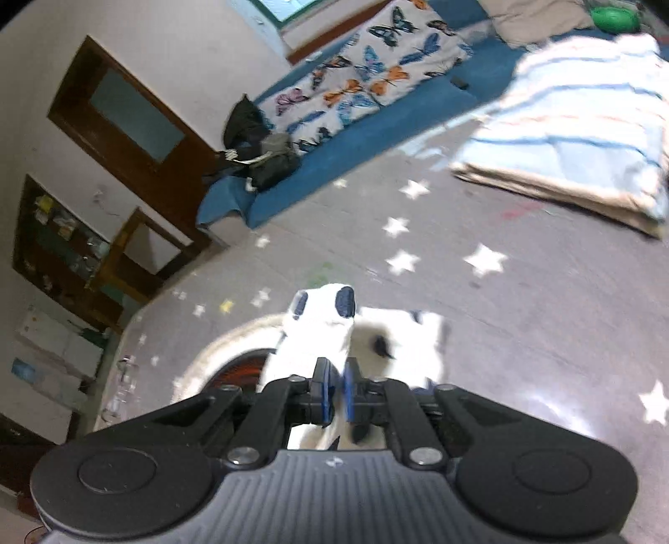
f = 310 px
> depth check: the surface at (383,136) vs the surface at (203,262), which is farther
the surface at (203,262)
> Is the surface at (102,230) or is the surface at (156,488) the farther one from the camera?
the surface at (102,230)
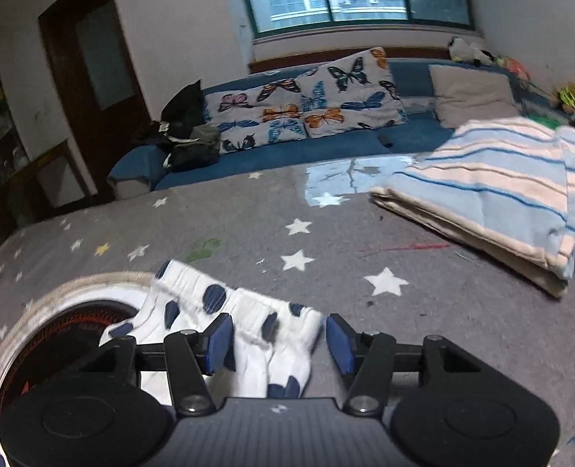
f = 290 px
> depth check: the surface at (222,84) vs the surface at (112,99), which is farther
the surface at (112,99)
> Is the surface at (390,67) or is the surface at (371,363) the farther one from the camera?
the surface at (390,67)
